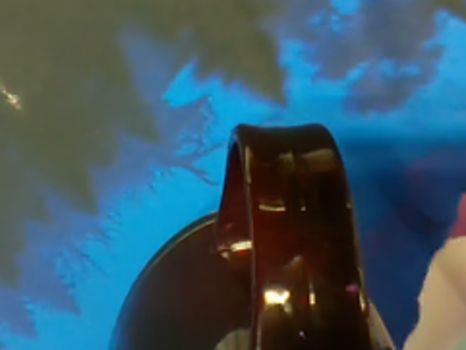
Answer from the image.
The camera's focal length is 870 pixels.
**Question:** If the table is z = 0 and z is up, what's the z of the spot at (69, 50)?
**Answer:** 0.000 m.

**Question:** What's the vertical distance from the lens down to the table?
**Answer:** 0.427 m.

